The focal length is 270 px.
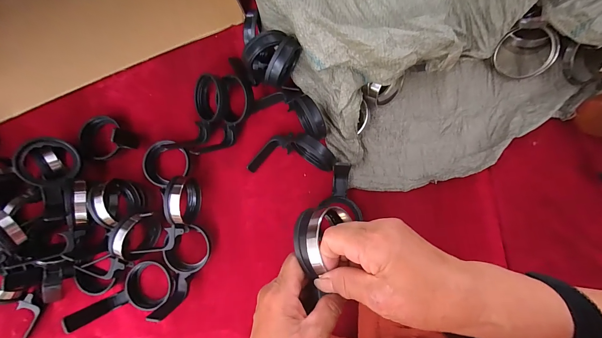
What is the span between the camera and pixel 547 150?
397 mm

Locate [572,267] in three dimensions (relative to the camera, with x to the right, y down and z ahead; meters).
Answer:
(0.375, 0.136, 0.378)

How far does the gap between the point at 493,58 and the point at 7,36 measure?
92.6 cm

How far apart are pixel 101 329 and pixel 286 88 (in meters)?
0.476

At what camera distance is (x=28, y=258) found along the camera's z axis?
1.302 feet

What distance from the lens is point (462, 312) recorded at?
17.8 centimetres

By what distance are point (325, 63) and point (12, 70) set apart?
2.301ft

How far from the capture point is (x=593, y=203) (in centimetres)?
37.9

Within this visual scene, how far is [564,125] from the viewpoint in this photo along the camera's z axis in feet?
1.295

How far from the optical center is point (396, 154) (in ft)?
1.364

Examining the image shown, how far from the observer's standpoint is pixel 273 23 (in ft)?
1.229

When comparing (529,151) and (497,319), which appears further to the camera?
(529,151)

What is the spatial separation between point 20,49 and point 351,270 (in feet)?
2.752

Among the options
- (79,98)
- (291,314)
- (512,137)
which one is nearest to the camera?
(291,314)

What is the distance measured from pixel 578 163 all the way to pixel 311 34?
0.413m

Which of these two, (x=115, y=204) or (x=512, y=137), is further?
(x=115, y=204)

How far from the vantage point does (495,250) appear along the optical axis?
39.1 cm

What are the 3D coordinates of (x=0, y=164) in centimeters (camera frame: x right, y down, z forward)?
(-49.8, -0.7, 45.4)

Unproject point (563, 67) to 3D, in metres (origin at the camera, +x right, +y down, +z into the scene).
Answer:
(0.395, -0.154, 0.413)

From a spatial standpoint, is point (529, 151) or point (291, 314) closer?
point (291, 314)

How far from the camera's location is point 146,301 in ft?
1.391

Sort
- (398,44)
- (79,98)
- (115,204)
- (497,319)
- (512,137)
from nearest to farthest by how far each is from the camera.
(497,319)
(398,44)
(512,137)
(115,204)
(79,98)

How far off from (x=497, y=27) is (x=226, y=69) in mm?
400
